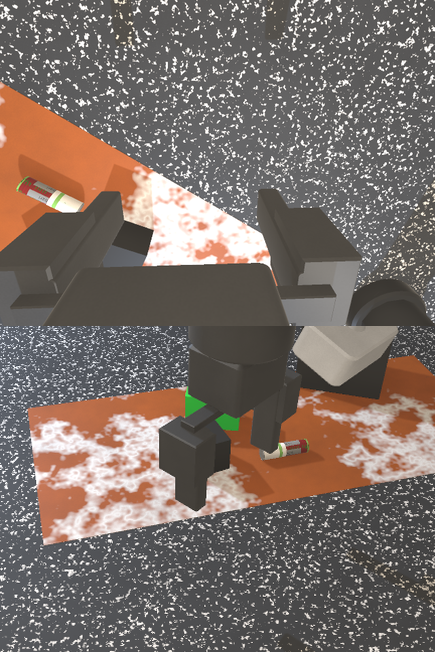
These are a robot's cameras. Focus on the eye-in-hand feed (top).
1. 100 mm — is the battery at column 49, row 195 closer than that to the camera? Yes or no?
No
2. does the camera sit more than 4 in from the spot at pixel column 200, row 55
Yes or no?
Yes
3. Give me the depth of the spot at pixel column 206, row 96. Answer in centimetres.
Depth: 20.4 cm.
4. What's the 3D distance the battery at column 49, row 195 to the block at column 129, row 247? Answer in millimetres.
That's roughly 80 mm.
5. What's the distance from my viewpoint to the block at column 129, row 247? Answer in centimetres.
It's 20.9 cm away.
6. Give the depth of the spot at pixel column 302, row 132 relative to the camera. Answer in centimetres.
Close to 22.1 cm.
